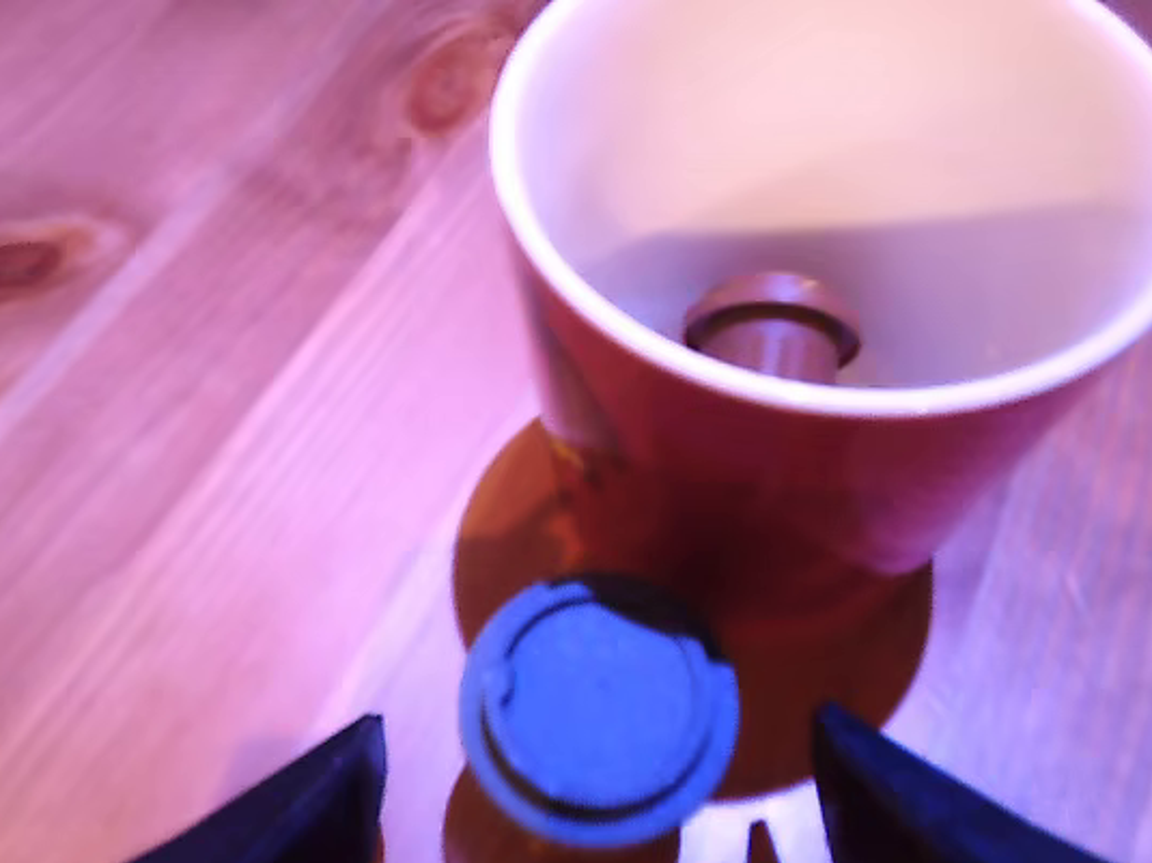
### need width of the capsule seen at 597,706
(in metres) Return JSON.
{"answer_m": 0.036}

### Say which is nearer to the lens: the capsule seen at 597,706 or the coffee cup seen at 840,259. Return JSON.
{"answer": "capsule"}

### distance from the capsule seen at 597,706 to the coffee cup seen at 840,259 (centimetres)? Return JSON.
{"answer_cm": 9.6}

